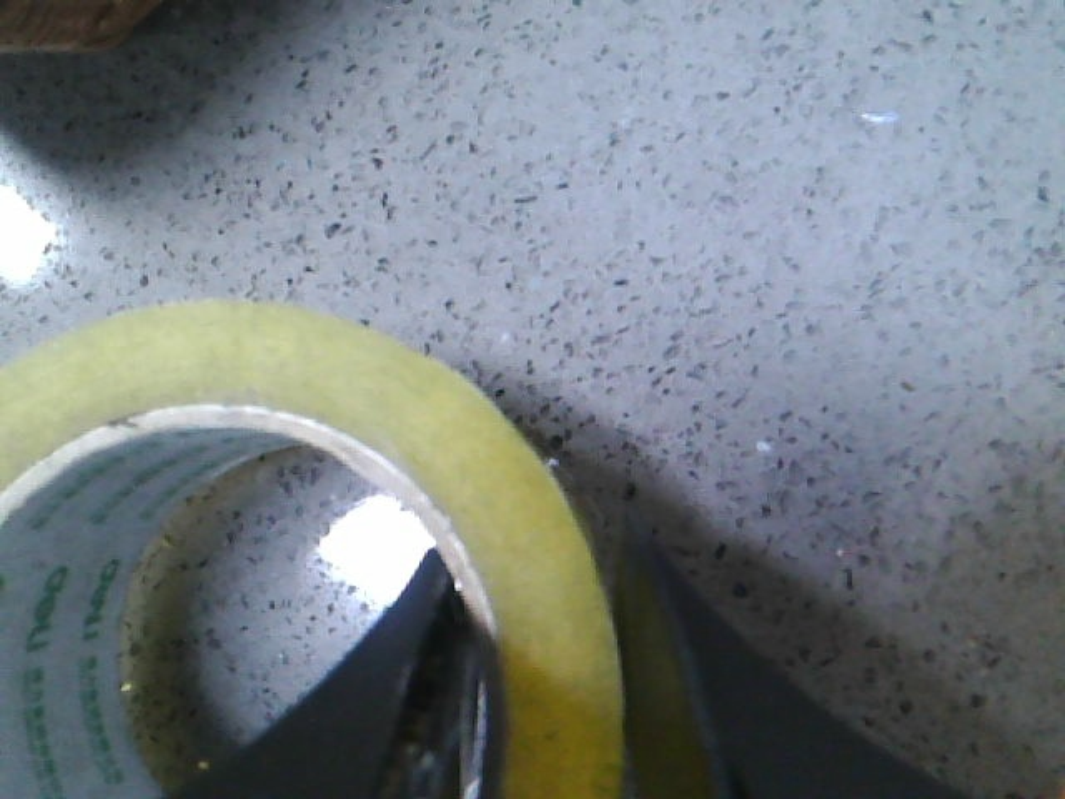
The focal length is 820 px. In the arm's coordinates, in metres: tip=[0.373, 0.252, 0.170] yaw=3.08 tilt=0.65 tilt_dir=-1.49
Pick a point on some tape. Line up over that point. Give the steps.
Tape: at (138, 406)
Spot straight below the gripper: (548, 605)
Error right in the picture ≈ -0.045 m
Error up in the picture ≈ 0.023 m
Picture right, in the arm's axes = (cos(yaw), sin(yaw)) = (cos(3.08), sin(3.08)) = (-0.998, 0.062)
Picture up, in the arm's axes = (-sin(yaw), cos(yaw)) = (-0.062, -0.998)
Move = error right · picture right + error up · picture up = -0.045 · (-0.998, 0.062) + 0.023 · (-0.062, -0.998) = (0.043, -0.026) m
New position = tip + move = (0.373, 0.252) + (0.043, -0.026) = (0.416, 0.226) m
Distance to move = √(0.043² + (-0.026)²) = 0.050 m
Lined up before the move (within 0.02 m)? 0.050 ≥ 0.02, so no
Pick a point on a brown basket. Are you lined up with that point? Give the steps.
Brown basket: at (90, 29)
Spot straight below the gripper: (548, 605)
Error right in the picture ≈ -0.098 m
Error up in the picture ≈ 0.122 m
Picture right, in the arm's axes = (cos(yaw), sin(yaw)) = (cos(3.08), sin(3.08)) = (-0.998, 0.062)
Picture up, in the arm's axes = (-sin(yaw), cos(yaw)) = (-0.062, -0.998)
Move = error right · picture right + error up · picture up = -0.098 · (-0.998, 0.062) + 0.122 · (-0.062, -0.998) = (0.090, -0.128) m
New position = tip + move = (0.373, 0.252) + (0.090, -0.128) = (0.463, 0.124) m
Distance to move = √(0.090² + (-0.128)²) = 0.156 m
Lined up (within 0.02 m)? 0.156 ≥ 0.02, so no
